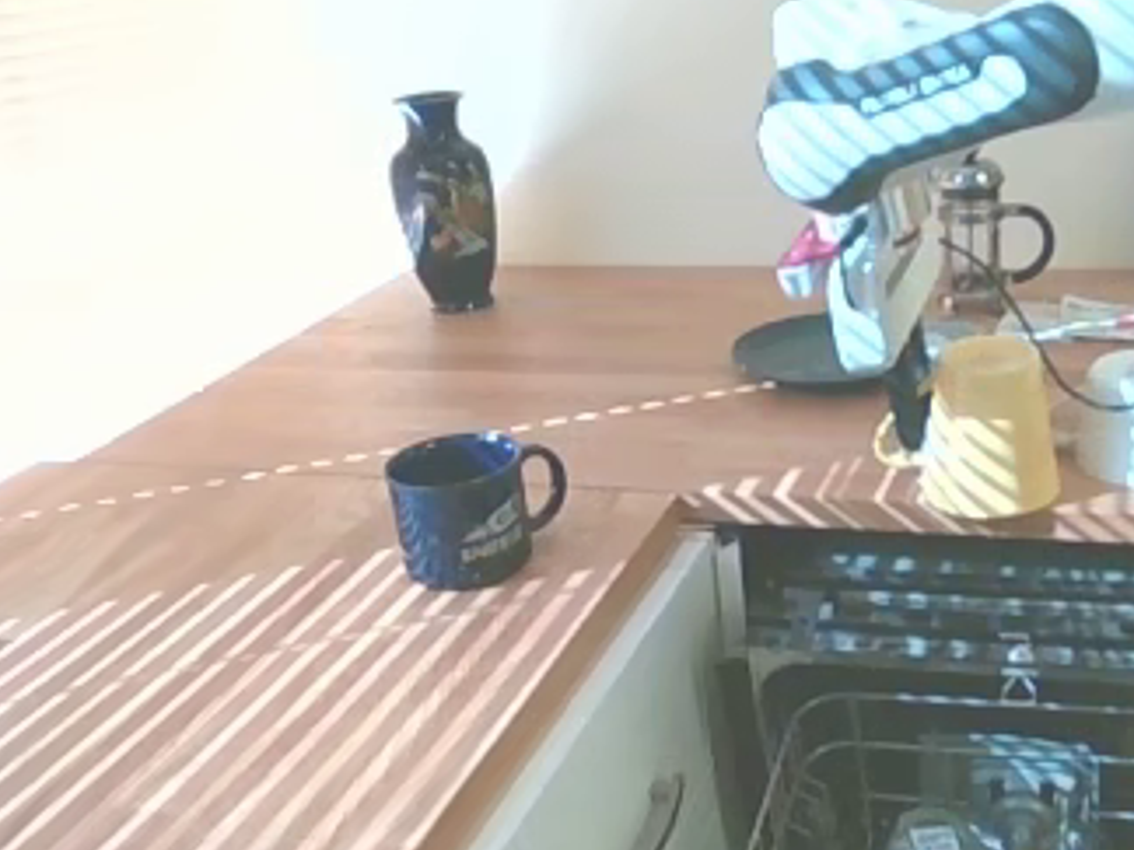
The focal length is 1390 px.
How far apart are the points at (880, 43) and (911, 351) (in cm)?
26.1
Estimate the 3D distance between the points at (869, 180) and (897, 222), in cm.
15.6
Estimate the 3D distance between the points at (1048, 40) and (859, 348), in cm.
30.6
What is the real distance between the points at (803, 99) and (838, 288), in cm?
16.3
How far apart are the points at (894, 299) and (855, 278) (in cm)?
5.4
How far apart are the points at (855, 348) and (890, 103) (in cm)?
22.2
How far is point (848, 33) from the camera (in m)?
0.93
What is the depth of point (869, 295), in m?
0.96
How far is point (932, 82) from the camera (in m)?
0.77
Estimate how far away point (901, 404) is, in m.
1.08
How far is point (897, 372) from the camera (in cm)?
106.1
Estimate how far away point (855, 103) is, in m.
0.81
